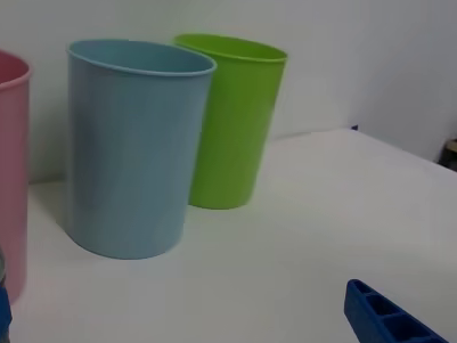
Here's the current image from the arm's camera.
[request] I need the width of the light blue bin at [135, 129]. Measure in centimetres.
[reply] 14.1 cm wide.
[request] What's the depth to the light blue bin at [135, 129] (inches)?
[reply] 17.6 in.
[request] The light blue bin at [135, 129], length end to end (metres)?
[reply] Probably 0.264 m.
